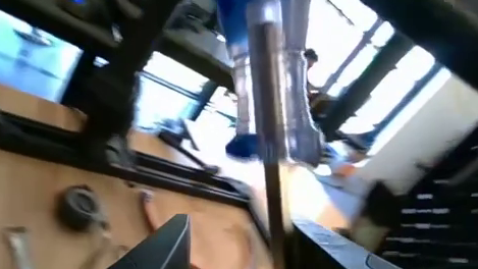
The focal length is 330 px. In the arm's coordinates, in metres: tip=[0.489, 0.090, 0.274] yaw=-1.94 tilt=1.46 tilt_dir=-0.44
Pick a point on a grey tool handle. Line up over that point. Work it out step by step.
Grey tool handle: at (15, 233)
Where the gripper would land: (238, 225)
Error right in the picture ≈ -0.109 m
Error up in the picture ≈ 0.214 m, after correcting for the viewing angle (in raw pixels, the point is below the landing spot)
Picture right, in the arm's axes = (cos(yaw), sin(yaw)) = (cos(-1.94), sin(-1.94)) = (-0.361, -0.933)
Picture up, in the arm's axes = (-sin(yaw), cos(yaw)) = (0.933, -0.361)
Move = error right × picture right + error up × picture up = -0.109 × (-0.361, -0.933) + 0.214 × (0.933, -0.361) = (0.239, 0.024) m
Target = tip + move = (0.489, 0.090) + (0.239, 0.024) = (0.728, 0.114) m
Distance to move = √(0.239² + 0.024²) = 0.240 m
Lined up already (within 0.02 m)? 0.240 ≥ 0.02, so no
